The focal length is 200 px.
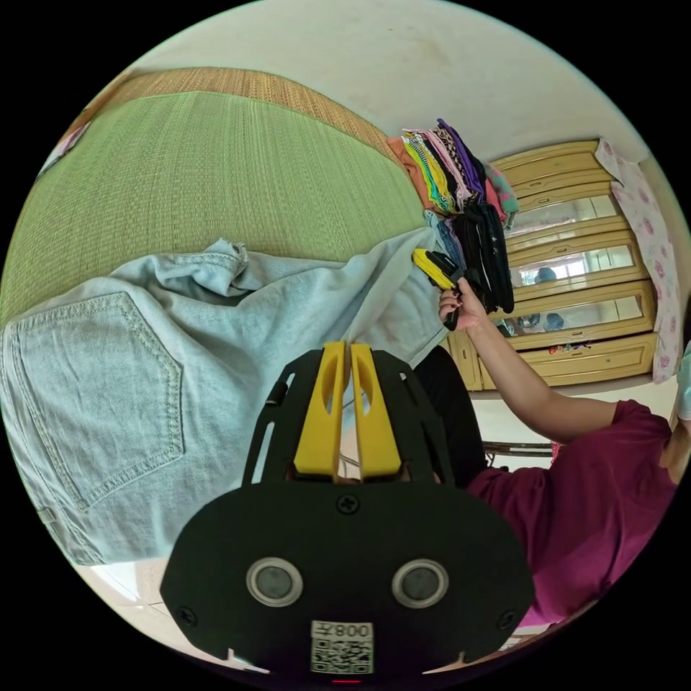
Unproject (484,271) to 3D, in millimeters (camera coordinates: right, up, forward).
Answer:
(694, 407, 845)

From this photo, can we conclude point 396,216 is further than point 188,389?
Yes

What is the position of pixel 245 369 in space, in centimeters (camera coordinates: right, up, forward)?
(-14.8, -2.7, 27.1)

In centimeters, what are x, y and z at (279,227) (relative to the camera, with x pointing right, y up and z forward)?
(-14.2, 25.7, 36.4)

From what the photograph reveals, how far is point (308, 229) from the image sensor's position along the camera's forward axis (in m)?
0.41

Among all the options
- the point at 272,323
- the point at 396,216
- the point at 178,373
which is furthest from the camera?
the point at 396,216

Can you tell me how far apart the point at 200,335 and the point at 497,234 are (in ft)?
3.80

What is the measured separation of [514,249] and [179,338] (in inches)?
97.73

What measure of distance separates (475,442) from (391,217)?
875 millimetres

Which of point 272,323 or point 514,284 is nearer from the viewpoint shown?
point 272,323

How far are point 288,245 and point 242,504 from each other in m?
0.43

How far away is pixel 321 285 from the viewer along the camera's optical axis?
14.10 inches

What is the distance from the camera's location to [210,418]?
8.95 inches

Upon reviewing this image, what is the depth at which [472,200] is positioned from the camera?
2.718ft

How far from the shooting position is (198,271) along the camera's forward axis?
20.4 centimetres

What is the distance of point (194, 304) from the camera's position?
7.80 inches

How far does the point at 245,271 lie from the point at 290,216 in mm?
226

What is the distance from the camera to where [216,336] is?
0.746 feet

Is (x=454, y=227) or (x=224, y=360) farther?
(x=454, y=227)

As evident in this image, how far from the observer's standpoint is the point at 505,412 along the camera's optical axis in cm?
202.9

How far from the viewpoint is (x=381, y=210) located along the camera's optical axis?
2.050 ft

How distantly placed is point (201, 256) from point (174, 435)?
0.771ft

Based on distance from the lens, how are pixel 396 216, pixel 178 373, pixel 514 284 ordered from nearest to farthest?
1. pixel 178 373
2. pixel 396 216
3. pixel 514 284
